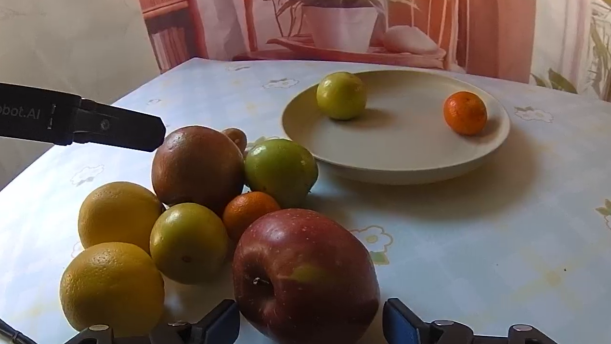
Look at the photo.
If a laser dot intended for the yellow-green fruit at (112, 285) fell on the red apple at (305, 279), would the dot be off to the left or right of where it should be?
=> right
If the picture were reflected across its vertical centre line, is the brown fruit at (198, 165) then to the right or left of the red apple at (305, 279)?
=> right
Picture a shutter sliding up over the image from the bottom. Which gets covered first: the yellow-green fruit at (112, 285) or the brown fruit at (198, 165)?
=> the yellow-green fruit
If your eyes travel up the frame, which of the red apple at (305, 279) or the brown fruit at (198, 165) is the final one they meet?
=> the brown fruit
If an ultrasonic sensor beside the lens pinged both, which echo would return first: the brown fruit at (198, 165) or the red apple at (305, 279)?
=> the red apple
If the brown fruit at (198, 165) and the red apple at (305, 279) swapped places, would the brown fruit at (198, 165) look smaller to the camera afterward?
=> no
